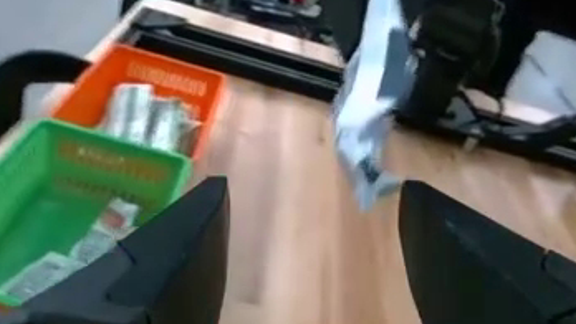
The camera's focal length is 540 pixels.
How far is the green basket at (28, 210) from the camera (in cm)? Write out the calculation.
Physical size ≈ 7.6 cm
Edge pixels: (4, 155), (67, 254)
Size in pixels = sqrt((67 - 4)^2 + (254 - 155)^2) = 117 px
Depth = focal length * physical size / size in pixels = 540 * 7.6 / 117 = 35.1 cm
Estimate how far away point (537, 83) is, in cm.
345.3
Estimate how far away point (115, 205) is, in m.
0.379
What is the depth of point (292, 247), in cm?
42.0
